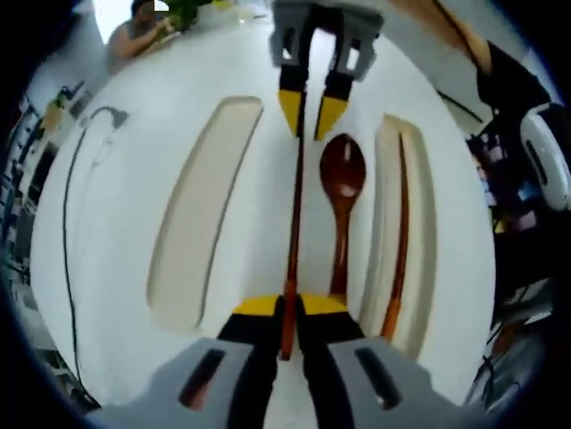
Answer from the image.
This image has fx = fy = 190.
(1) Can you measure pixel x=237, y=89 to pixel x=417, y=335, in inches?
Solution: 13.3
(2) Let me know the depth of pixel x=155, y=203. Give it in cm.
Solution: 14.6
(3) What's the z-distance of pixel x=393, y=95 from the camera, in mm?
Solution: 213
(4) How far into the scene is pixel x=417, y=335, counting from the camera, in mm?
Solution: 105
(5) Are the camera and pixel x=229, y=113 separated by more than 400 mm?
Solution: no
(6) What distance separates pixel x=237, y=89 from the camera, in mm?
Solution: 205
